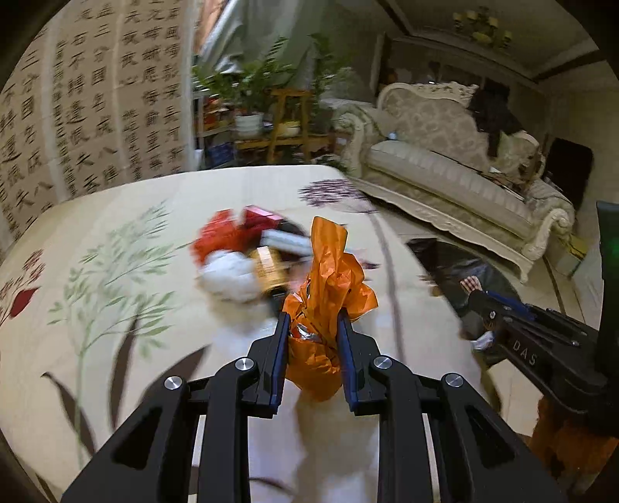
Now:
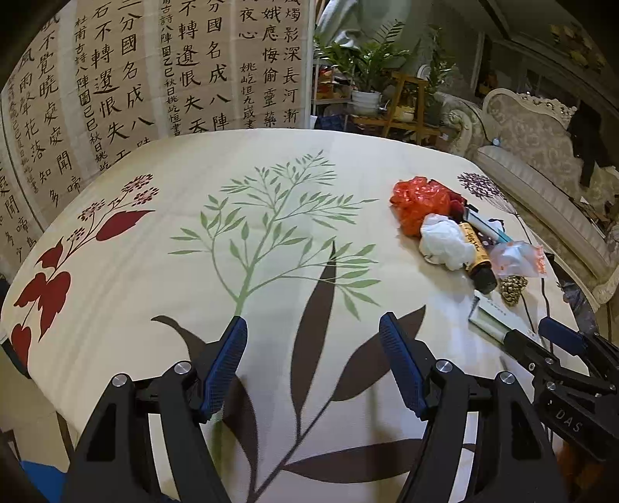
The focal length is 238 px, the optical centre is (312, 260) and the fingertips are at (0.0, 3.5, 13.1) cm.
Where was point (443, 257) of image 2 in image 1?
[226, 293]
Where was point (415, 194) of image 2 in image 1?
[204, 234]
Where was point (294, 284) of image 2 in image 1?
[111, 338]
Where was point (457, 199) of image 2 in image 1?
[262, 223]
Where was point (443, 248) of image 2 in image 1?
[220, 285]
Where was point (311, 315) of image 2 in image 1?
[119, 362]
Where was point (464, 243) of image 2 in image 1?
[239, 275]
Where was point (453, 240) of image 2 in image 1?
[223, 276]
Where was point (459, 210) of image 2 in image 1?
[258, 235]
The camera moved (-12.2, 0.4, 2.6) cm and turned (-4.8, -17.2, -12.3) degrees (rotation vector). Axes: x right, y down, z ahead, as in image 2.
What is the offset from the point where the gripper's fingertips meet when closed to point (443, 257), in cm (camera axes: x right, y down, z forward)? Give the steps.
In image 1: (226, 293)
Lens distortion: too large to triangulate
Depth by eye ≈ 17.1 cm
Right of the camera ≈ 10.6 cm
Down from the camera ≈ -0.2 cm
Offset = (right, down, depth) - fingertips = (10.6, -0.2, 17.1) - (0.0, 3.5, 13.1) = (10.6, -3.7, 4.0) cm
Between the fingers? no
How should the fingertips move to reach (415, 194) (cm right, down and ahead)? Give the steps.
In image 1: (204, 234)
Lens distortion: too large to triangulate
Depth by eye ≈ 19.3 cm
Right of the camera ≈ 9.2 cm
Down from the camera ≈ -5.9 cm
Offset = (right, down, depth) - fingertips = (9.2, -5.9, 19.3) - (0.0, 3.5, 13.1) = (9.2, -9.4, 6.2) cm
Between the fingers? no
